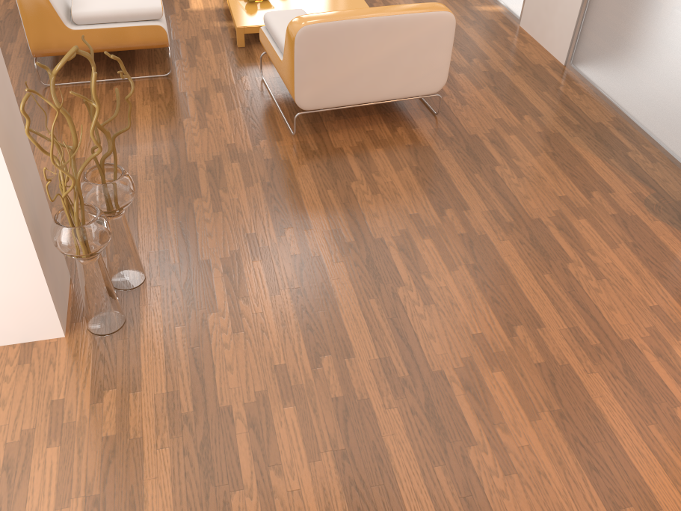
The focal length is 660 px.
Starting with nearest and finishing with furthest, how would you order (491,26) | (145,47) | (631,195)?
(631,195) < (145,47) < (491,26)

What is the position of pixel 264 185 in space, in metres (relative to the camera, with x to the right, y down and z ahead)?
(-0.39, -0.35, 3.37)

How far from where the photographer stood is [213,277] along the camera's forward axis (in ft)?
9.33

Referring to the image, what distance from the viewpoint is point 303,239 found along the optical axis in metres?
3.07

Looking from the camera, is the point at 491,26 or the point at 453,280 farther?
the point at 491,26

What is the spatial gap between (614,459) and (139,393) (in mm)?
1666

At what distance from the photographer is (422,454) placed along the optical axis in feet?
7.35

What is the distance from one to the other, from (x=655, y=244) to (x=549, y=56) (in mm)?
2044

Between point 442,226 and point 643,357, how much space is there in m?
1.05

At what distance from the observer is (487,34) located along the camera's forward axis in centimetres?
495

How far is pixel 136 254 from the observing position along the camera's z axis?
2.71 m

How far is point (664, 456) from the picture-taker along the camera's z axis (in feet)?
7.48

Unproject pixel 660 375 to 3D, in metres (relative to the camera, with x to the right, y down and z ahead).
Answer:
(1.21, 0.46, 2.54)

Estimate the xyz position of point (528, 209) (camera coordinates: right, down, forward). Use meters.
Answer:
(0.93, -0.23, 3.31)

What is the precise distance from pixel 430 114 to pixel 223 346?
6.95ft

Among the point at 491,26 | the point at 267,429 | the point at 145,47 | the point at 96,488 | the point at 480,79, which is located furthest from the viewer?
the point at 491,26

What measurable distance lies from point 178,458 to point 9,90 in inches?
53.0

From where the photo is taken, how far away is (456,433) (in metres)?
2.31

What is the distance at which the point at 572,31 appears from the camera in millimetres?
4436

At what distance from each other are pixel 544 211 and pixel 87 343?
86.8 inches

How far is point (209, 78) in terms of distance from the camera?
424cm

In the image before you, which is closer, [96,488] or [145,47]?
[96,488]

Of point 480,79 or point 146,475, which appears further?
point 480,79
